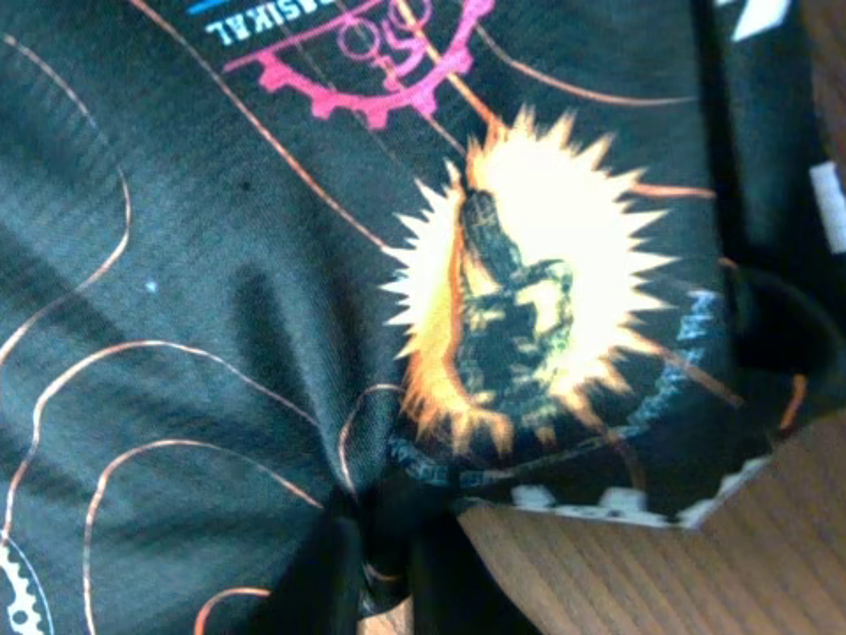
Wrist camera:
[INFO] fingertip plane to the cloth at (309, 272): 2.3cm
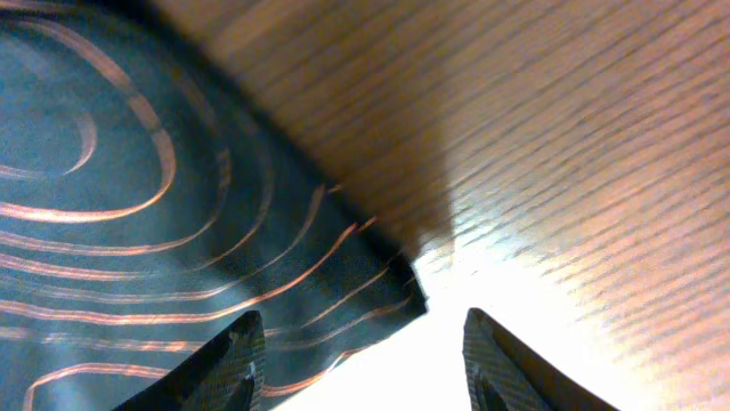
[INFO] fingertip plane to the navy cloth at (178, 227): 1.5cm
